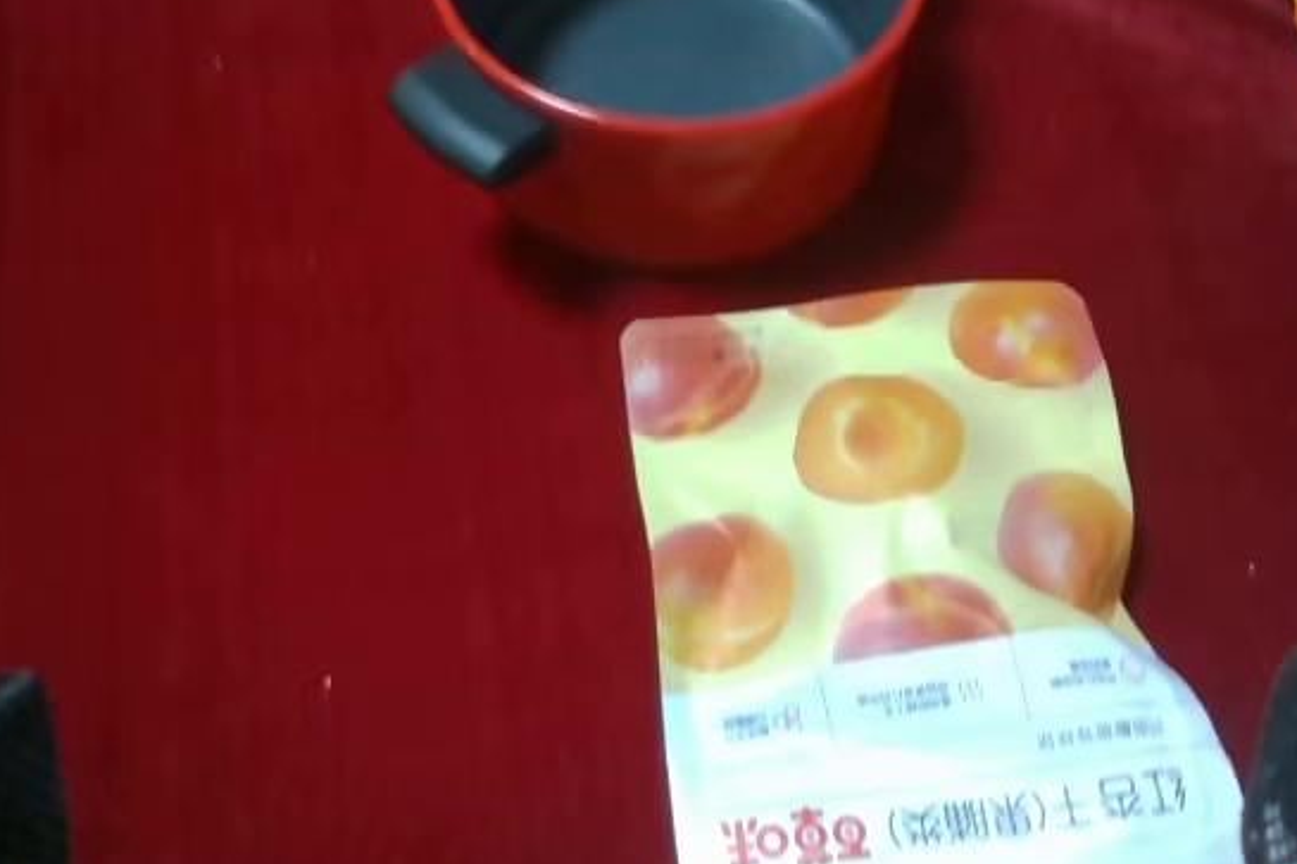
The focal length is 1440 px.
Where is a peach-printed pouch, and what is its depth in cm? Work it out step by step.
Pixel: (907, 589)
Opposite edges: (659, 675), (1130, 622)
Apparent size = √((1130 - 659)² + (675 - 622)²) = 474 px
True size ≈ 12.3 cm
Depth = focal length · true size / apparent size = 1440 · 12.3 / 474 = 37.4 cm
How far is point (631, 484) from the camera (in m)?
0.413
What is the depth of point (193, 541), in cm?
41.2
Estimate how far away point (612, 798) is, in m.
0.368
